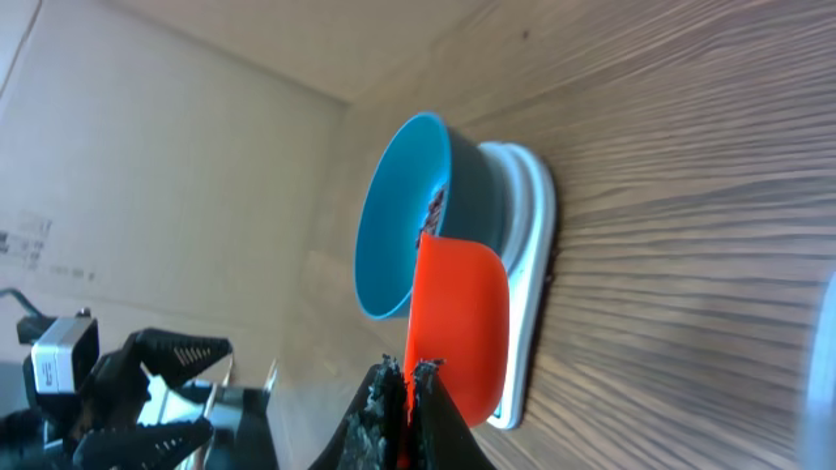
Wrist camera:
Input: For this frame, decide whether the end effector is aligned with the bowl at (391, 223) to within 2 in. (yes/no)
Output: No.
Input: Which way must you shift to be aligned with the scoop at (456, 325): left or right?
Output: Right.
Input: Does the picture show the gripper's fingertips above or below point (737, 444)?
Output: Above.
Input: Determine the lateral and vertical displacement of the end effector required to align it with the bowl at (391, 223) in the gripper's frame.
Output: 1.0 in to the left / 3.7 in down.
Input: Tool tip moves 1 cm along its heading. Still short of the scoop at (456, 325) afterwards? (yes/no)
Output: Yes.
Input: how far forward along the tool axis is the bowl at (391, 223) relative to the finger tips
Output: About 12.3 in.
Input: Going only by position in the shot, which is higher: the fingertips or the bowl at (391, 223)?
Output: The bowl at (391, 223).
